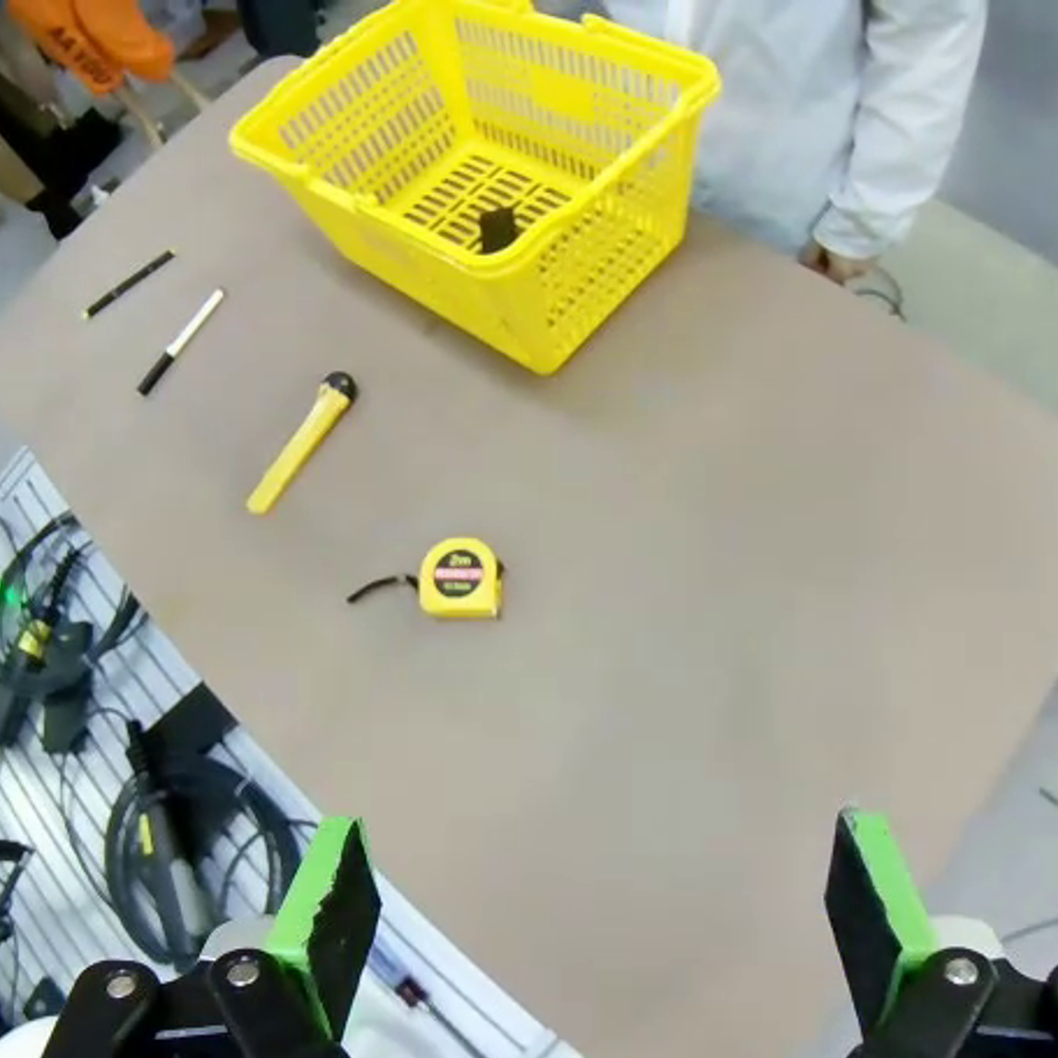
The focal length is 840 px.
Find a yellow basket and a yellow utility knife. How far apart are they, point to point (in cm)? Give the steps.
Yellow basket: pixel (446, 114), depth ≈ 75.5 cm
Yellow utility knife: pixel (339, 393), depth ≈ 69.8 cm
Gap in the image plane ≈ 31.5 cm
Depth gap = 75.5 − 69.8 = 5.7 cm
Straight-line distance = √(gap in the image plane² + depth gap²) = √(31.5² + 5.7²) = 32.0 cm
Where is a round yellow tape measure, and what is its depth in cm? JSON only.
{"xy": [458, 581], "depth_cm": 61.0}
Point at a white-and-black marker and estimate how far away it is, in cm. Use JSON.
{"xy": [200, 319], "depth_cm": 77.7}
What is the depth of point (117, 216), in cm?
89.2
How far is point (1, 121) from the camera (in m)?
1.837
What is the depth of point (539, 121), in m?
0.710
